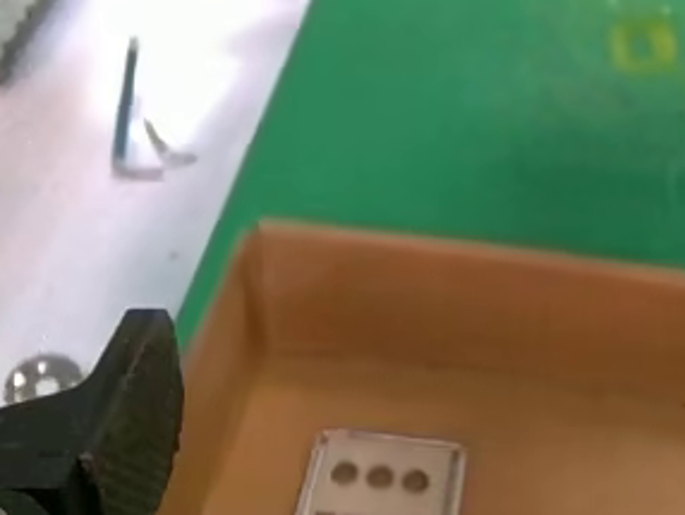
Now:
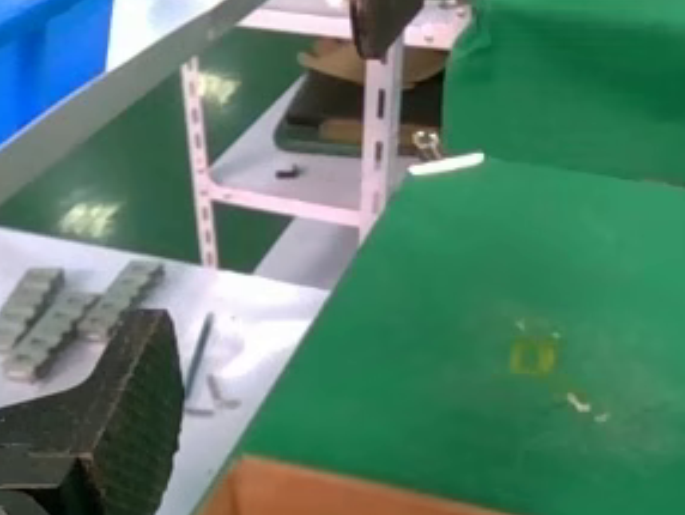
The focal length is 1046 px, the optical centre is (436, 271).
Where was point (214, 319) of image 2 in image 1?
[140, 45]
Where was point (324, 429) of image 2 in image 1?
[361, 176]
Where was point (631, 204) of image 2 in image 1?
out of view
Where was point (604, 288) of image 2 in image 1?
out of view
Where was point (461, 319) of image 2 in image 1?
out of view
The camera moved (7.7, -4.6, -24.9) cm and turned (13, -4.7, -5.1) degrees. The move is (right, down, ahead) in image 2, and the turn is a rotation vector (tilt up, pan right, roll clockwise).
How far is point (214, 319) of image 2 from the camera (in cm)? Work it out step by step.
Same point in image 1: (140, 45)
Lens distortion: small
Without the rotation = (140, 45) rotated by (-13, 4.7, 5.1) degrees = (247, 267)
Disparity in y = 267 − 319 = -52 px
Pixels from centre = 267 − 271 = -4 px
Depth = (focal length × move down − pixels from centre × move ahead) ÷ disparity = (1046 × (-4.6) − (-4) × (-24.9)) ÷ (-52) = (-4811.6 − 99.6) ÷ (-52) = -4911.2 ÷ (-52) = 94.4 cm
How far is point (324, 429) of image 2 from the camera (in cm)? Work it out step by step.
Same point in image 1: (361, 176)
Lens distortion: small
Without the rotation = (361, 176) rotated by (-13, 4.7, 5.1) degrees = (445, 412)
Disparity in x = 445 − 324 = 121 px
Pixels from centre = 445 − 436 = 9 px
Depth = (focal length × move right − pixels from centre × move ahead) ÷ disparity = (1046 × 7.7 − 9 × (-24.9)) ÷ 121 = (8054.2 − (-224.1)) ÷ 121 = 8278.3 ÷ 121 = 68.4 cm
